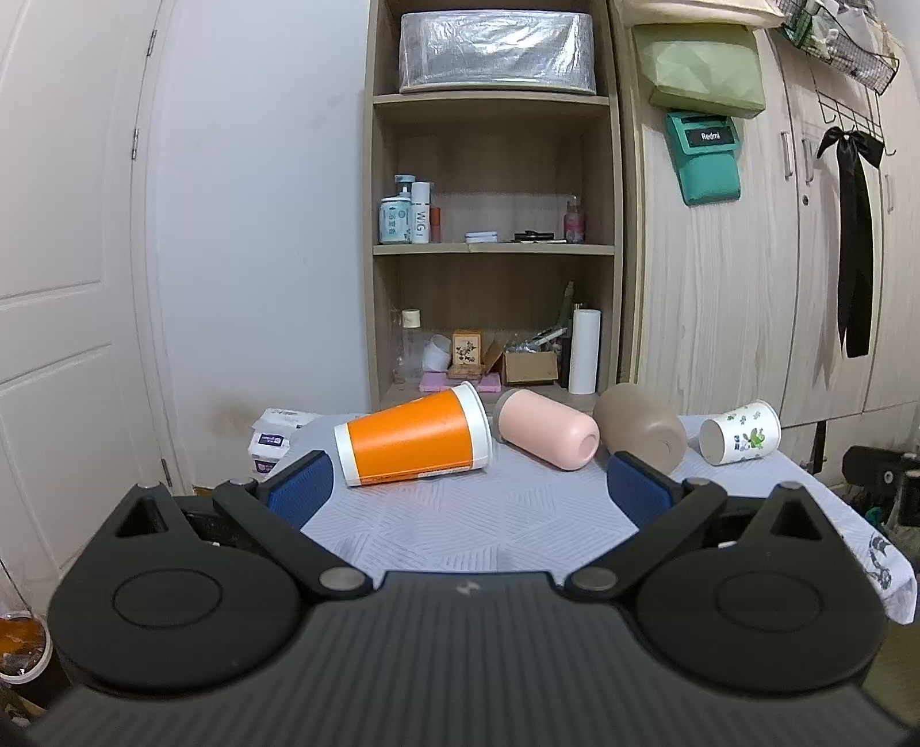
Does the left side of the frame lie nearer to the tissue pack than the right side does? Return JSON.
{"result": "yes"}
Spin the picture a full turn in its own plane. Which side of the pink cup seen at x=547, y=428 is the white floral paper cup seen at x=742, y=440 on then, left or right? Return JSON.
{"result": "right"}
If a function returns true when its first argument is farther from the camera, does `check(the tissue pack, the white floral paper cup seen at x=742, y=440)` return true? Return JSON.
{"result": "yes"}
To tow the white floral paper cup seen at x=742, y=440 closer to the centre of the photo, which side of it should the rope be tied to, right or left? Return JSON.
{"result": "left"}
With x increasing to the right across the image, is the x-coordinate of the taupe cup seen at x=641, y=434 less than that of the tissue pack? Return JSON.
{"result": "no"}
